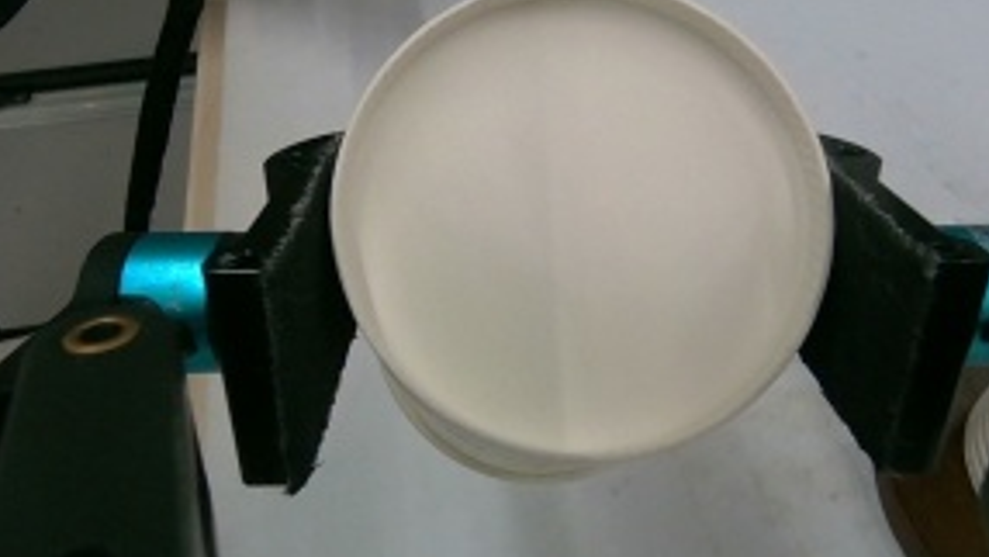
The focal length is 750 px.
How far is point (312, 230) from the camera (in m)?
0.088
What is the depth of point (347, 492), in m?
0.225
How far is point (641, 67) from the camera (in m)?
0.097
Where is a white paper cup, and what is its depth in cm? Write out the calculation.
Pixel: (582, 185)
Endpoints: (362, 328), (798, 110)
Size in pixels = √((798 - 362)² + (328 - 110)²) = 487 px
Actual size ≈ 6.0 cm
Depth = focal length × actual size / size in pixels = 750 × 6.0 / 487 = 9.2 cm
